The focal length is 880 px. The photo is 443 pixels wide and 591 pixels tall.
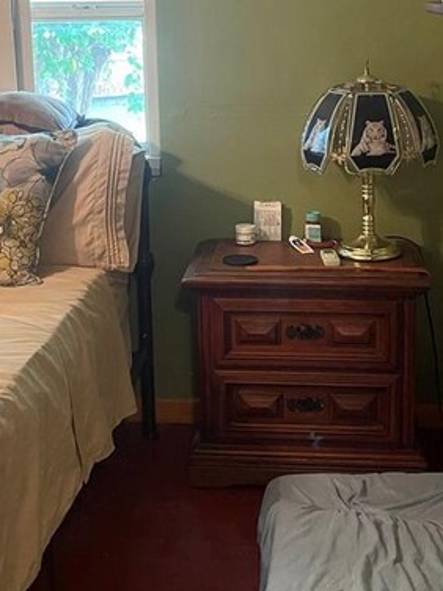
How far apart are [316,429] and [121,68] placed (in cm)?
127

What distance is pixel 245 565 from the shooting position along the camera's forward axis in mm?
2300

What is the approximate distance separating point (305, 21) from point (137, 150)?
65 cm

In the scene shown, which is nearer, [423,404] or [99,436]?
[99,436]

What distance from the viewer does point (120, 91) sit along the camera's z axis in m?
2.78

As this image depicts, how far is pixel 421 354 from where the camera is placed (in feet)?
9.46

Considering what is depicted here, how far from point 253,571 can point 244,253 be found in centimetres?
87

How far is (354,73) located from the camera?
2.62m

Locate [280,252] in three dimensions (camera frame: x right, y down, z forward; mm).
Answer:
(177, -134, 2645)

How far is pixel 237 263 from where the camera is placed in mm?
2530

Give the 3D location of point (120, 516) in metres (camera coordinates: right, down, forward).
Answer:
(-0.28, 0.60, 2.52)

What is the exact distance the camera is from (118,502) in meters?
2.59

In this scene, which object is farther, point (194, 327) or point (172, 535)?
point (194, 327)

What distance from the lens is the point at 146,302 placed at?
9.23 feet

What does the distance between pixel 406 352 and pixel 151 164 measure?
3.22 ft

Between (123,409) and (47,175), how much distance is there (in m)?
0.67

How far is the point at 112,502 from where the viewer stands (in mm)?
2590

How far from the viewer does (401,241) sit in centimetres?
270

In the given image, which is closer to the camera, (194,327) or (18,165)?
(18,165)

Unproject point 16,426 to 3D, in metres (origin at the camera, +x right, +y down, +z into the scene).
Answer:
(-0.39, 0.24, 1.71)

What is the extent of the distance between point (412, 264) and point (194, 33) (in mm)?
961
